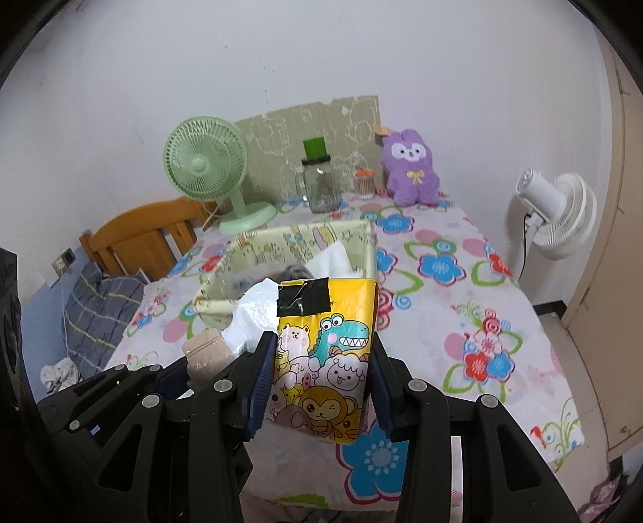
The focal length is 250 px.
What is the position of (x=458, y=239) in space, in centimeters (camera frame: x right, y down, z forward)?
(26.7, -7.0, 41.9)

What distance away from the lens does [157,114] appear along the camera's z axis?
0.564 m

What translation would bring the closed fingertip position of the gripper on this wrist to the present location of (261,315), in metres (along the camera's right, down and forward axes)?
(-0.035, -0.013, 0.014)

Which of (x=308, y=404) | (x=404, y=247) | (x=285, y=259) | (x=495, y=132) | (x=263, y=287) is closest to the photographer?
(x=308, y=404)

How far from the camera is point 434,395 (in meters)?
0.069

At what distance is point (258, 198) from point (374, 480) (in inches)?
30.43

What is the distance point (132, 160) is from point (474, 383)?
1132 mm

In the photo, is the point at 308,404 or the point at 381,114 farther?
the point at 381,114

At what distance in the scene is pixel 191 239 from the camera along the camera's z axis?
837mm

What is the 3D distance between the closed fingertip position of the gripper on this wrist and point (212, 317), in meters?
0.169

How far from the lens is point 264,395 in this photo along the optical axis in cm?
8.6

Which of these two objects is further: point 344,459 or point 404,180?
point 404,180

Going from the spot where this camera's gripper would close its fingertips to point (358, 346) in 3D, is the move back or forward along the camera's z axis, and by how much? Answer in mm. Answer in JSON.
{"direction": "back", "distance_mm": 31}

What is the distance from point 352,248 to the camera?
345 mm

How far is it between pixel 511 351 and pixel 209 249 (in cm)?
64.6

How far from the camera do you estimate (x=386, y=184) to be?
68.7cm

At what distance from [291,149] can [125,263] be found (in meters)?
0.985

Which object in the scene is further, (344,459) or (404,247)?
(404,247)

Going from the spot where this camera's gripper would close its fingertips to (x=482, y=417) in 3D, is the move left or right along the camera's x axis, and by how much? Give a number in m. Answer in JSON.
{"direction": "right", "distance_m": 0.050}

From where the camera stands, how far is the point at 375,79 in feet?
1.634

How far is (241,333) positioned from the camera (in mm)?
140

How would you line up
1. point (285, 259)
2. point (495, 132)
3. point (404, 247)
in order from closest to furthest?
point (285, 259) < point (404, 247) < point (495, 132)

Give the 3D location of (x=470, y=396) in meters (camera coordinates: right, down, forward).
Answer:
(0.156, 0.125, 0.199)

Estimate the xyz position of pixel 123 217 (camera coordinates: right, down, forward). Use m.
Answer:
(-0.832, -0.247, 0.790)

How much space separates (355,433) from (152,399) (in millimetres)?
81

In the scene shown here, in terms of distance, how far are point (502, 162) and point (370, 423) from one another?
2.688ft

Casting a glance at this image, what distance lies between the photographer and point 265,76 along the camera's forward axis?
51.2cm
